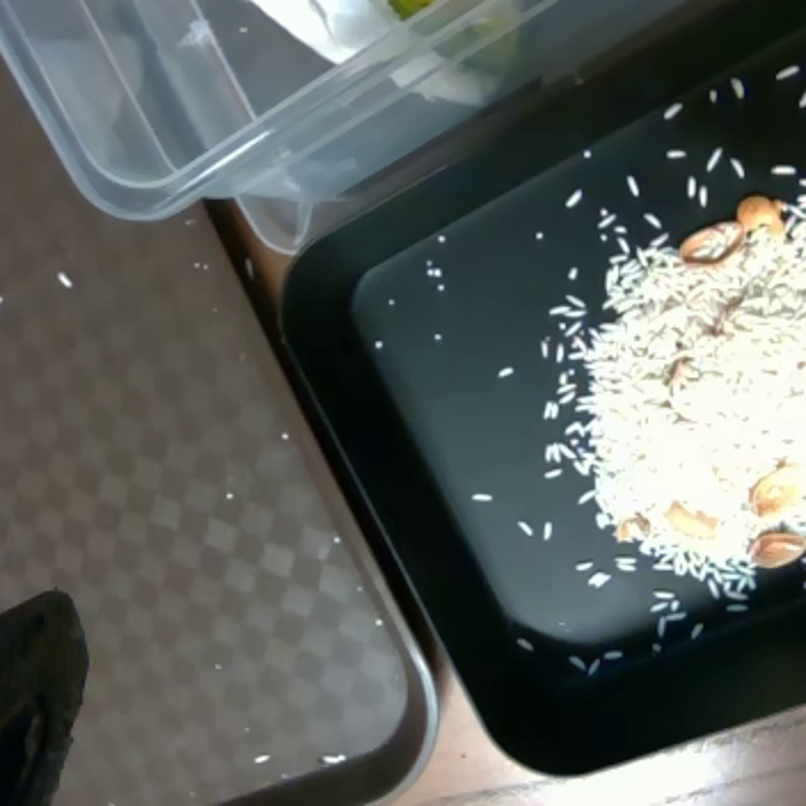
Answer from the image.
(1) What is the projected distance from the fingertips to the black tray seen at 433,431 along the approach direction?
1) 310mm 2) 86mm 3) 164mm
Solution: 3
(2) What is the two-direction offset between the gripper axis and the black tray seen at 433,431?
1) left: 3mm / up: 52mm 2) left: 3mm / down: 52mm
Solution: 2
